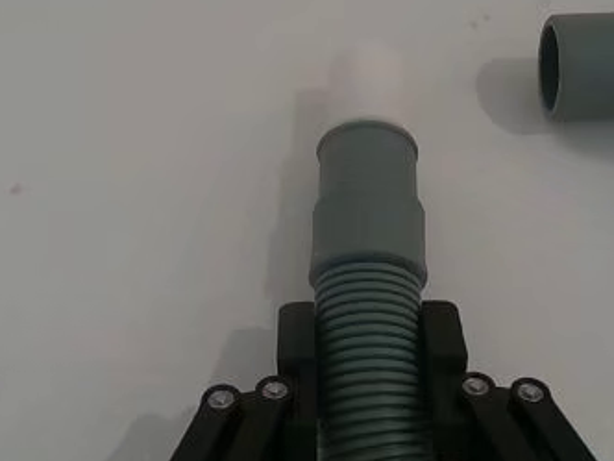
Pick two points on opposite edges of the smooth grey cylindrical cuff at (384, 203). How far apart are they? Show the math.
Real size ≈ 2.2 cm
Endpoints: (317, 201), (421, 205)
Size in pixels = √((421 - 317)² + (205 - 201)²) = 104 px
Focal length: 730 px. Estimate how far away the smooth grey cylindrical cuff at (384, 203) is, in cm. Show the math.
Distance = focal length · real size / size in pixels = 730 · 2.2 / 104 = 15.4 cm
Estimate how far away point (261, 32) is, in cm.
17.7
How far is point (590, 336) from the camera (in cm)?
15.1
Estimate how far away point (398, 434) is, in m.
0.132
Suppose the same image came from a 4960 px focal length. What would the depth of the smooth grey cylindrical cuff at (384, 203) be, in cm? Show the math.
Distance = focal length · real size / size in pixels = 4960 · 2.2 / 104 = 104.9 cm
